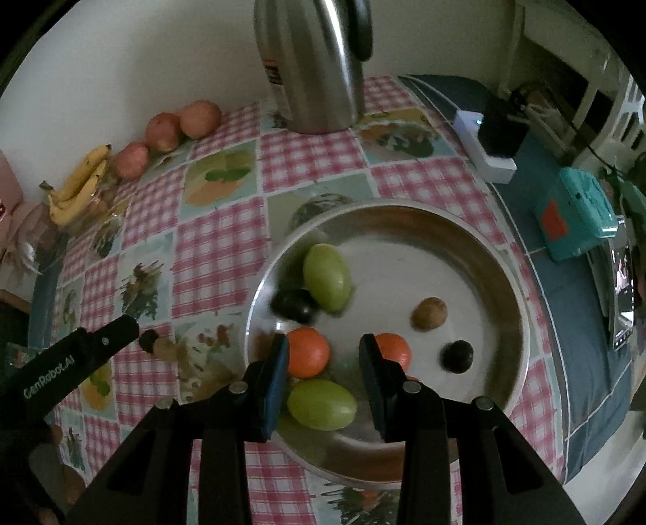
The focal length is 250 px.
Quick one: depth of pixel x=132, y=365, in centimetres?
Roughly 22.1 cm.
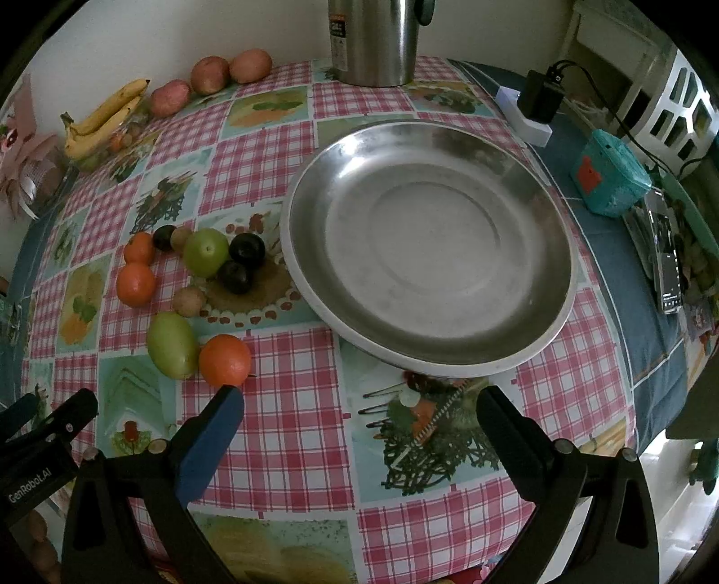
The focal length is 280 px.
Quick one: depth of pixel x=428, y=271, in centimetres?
Roughly 19.9 cm.
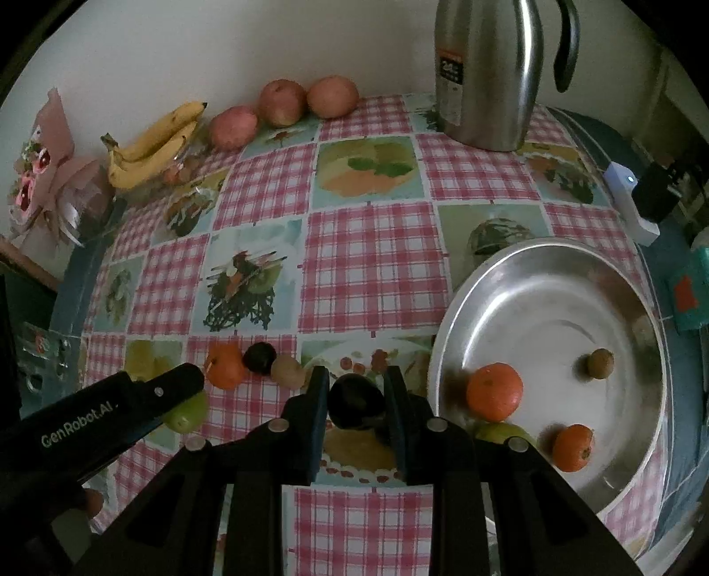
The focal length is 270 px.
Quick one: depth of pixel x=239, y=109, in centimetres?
Roughly 30.2 cm.
